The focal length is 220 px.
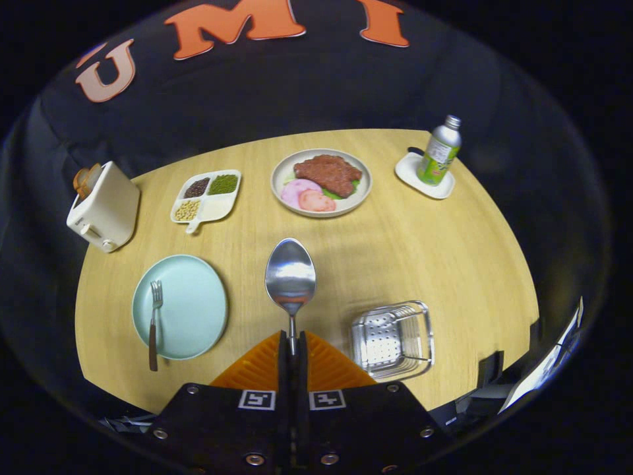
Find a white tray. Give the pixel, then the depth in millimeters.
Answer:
[215, 208], 427 millimeters

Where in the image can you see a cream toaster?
(105, 208)

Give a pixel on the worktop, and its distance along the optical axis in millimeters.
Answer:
[393, 251], 363 millimeters

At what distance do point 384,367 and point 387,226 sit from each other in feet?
0.91

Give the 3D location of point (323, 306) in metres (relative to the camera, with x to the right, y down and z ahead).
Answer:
(0.012, 0.122, 0.320)

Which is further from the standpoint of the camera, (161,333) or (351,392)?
(161,333)

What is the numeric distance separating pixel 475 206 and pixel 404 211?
0.20 m

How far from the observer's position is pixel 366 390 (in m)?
0.06

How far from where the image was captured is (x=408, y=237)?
37.7 cm

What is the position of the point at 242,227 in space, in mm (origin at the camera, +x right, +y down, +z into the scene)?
(-145, -24, 410)

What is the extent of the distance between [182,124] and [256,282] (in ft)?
2.15

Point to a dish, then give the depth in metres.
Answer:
(321,181), 0.428 metres

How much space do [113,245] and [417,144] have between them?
0.90m

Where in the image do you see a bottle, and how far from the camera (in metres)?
(438, 152), 0.345 metres

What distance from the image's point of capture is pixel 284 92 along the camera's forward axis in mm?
494

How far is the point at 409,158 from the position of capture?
18.89 inches

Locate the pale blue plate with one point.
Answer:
(188, 307)

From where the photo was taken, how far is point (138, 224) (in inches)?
17.30

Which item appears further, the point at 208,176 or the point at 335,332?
the point at 208,176

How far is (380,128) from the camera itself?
60.0 cm

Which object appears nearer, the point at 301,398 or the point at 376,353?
the point at 301,398

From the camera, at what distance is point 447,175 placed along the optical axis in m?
0.45

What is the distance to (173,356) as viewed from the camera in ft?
0.81
